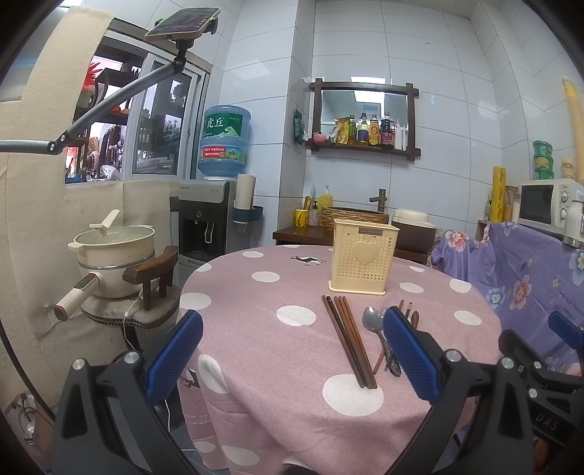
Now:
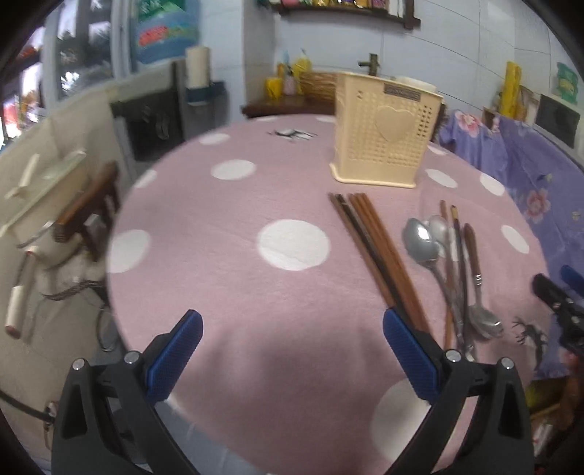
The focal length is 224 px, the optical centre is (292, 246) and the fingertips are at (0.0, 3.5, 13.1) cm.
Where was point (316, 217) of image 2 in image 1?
[312, 307]
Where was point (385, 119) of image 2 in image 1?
[360, 249]
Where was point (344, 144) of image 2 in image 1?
[335, 267]
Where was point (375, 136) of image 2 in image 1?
[354, 261]
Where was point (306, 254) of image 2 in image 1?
[302, 320]
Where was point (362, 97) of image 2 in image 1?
[346, 236]
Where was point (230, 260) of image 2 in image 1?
[261, 318]
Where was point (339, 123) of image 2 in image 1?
[333, 253]
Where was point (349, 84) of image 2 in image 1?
[338, 228]
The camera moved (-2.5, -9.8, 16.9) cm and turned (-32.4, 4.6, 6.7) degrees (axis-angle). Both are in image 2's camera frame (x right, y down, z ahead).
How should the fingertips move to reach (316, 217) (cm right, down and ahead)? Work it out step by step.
In image 1: (312, 307)
Lens distortion: too large to triangulate
Estimated depth ≈ 24.8 cm
Right of the camera = (x - centre x) · depth / focal length = (316 - 292) · 24.8 / 224 = 2.7 cm
Down from the camera = (y - centre y) · depth / focal length = (217 - 246) · 24.8 / 224 = -3.2 cm
Offset = (right, down, depth) - fingertips = (2.7, -3.2, 24.8) - (0.0, 3.5, 13.1) = (2.7, -6.7, 11.7) cm
Between the fingers? no
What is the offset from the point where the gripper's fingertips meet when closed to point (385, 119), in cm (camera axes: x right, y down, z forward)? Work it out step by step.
In image 1: (360, 249)
Lens distortion: too large to triangulate
Estimated depth ≈ 23.4 cm
Right of the camera ≈ 11.8 cm
Down from the camera ≈ -16.1 cm
Offset = (right, down, depth) - fingertips = (11.8, -16.1, 23.4) - (0.0, 3.5, 13.1) = (11.8, -19.6, 10.3) cm
Between the fingers? no
